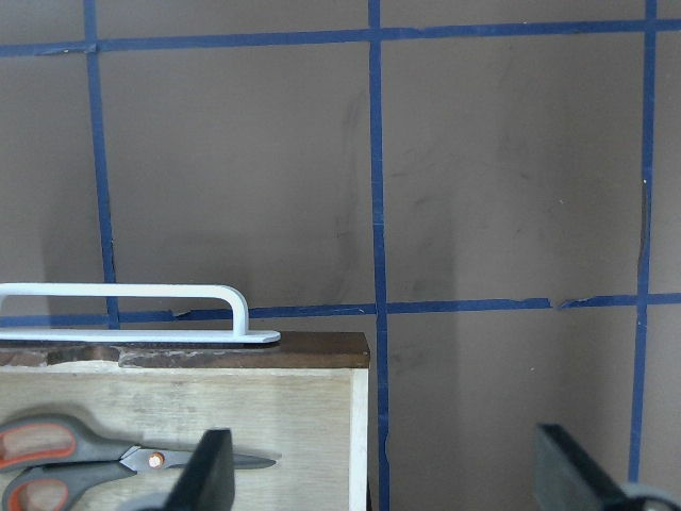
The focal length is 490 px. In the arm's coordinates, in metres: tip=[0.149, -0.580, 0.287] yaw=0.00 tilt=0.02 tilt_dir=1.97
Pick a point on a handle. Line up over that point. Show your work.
Handle: at (226, 293)
Spot straight below the gripper: (360, 296)
Gap right in the image ≈ -0.086 m
Gap up in the image ≈ 0.026 m
Image right, in the arm's axes = (cos(yaw), sin(yaw)) = (cos(0.00), sin(0.00)) = (1.000, 0.000)
Image up, in the arm's axes = (-sin(yaw), cos(yaw)) = (0.000, 1.000)
Move = gap right × image right + gap up × image up = -0.086 × (1.000, 0.000) + 0.026 × (0.000, 1.000) = (-0.086, 0.026) m
Target = tip + move = (0.149, -0.580) + (-0.086, 0.026) = (0.063, -0.554) m
Distance to move = √((-0.086)² + 0.026²) = 0.090 m
Lined up already (within 0.02 m)? 0.090 ≥ 0.02, so no
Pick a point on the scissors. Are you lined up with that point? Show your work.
Scissors: at (65, 457)
Spot straight below the gripper: (360, 296)
Gap right in the image ≈ -0.206 m
Gap up in the image ≈ -0.089 m
Image right, in the arm's axes = (cos(yaw), sin(yaw)) = (cos(0.00), sin(0.00)) = (1.000, 0.000)
Image up, in the arm's axes = (-sin(yaw), cos(yaw)) = (0.000, 1.000)
Move = gap right × image right + gap up × image up = -0.206 × (1.000, 0.000) + (-0.089) × (0.000, 1.000) = (-0.206, -0.089) m
Target = tip + move = (0.149, -0.580) + (-0.206, -0.089) = (-0.057, -0.669) m
Distance to move = √((-0.206)² + (-0.089)²) = 0.224 m
Lined up (within 0.02 m)? 0.224 ≥ 0.02, so no
